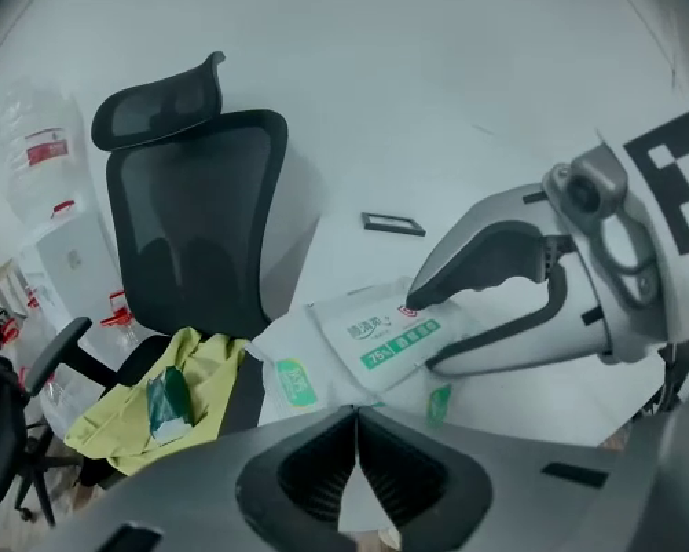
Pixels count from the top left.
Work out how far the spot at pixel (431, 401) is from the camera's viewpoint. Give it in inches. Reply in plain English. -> The spot at pixel (431, 401) sits about 4.7 inches away.
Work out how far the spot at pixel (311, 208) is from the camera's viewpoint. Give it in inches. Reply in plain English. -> The spot at pixel (311, 208) sits about 22.8 inches away.
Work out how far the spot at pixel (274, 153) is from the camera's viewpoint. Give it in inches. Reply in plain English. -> The spot at pixel (274, 153) sits about 15.6 inches away.
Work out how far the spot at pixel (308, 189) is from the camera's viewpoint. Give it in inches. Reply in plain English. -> The spot at pixel (308, 189) sits about 21.8 inches away.
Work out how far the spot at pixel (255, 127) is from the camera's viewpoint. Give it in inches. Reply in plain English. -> The spot at pixel (255, 127) sits about 15.3 inches away.
